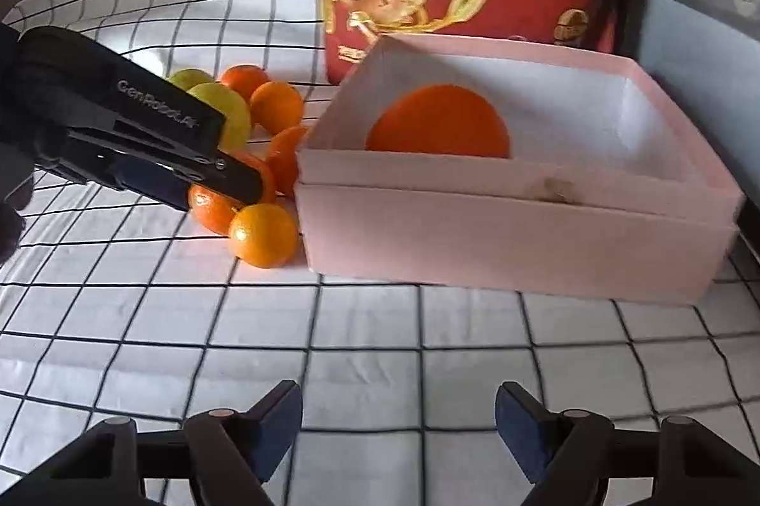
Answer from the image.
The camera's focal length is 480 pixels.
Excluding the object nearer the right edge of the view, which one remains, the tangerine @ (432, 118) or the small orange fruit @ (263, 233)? the small orange fruit
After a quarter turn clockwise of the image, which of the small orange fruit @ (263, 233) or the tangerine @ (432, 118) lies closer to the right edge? the tangerine
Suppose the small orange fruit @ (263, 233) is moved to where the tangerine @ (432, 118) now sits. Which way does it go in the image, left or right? right
